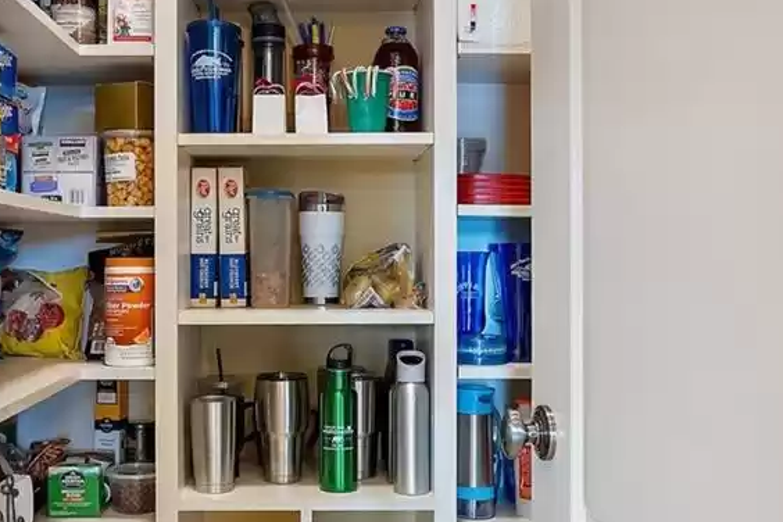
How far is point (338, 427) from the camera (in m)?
1.871
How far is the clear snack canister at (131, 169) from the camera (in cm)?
186.4
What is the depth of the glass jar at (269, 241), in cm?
200.4
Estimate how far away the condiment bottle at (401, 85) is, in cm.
189.0
